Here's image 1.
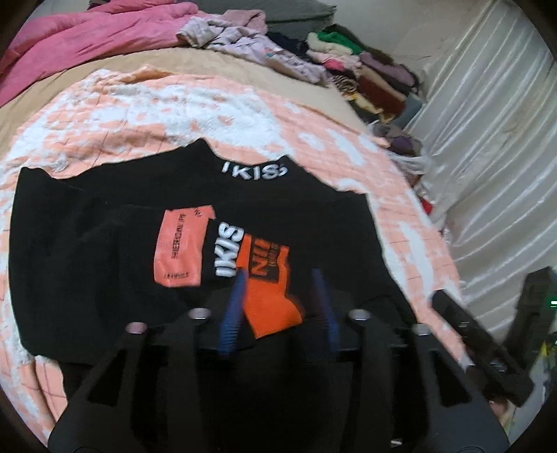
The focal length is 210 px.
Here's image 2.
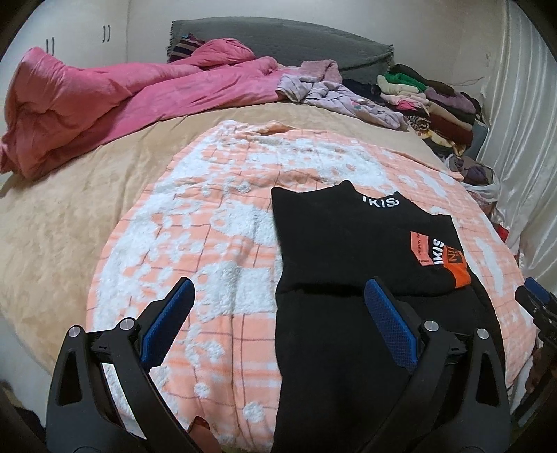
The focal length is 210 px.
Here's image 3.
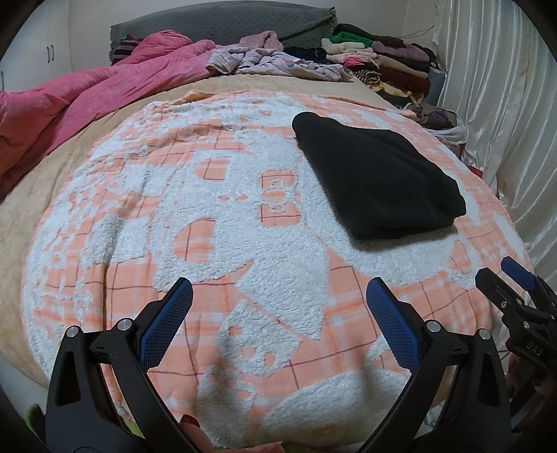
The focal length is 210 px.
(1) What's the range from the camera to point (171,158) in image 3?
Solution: Approximately 294 millimetres.
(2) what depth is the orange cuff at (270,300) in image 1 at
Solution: Approximately 174 millimetres.
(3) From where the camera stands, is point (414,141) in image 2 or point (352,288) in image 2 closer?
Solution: Point (352,288) in image 2.
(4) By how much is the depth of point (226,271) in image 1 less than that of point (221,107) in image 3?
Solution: 278 millimetres.
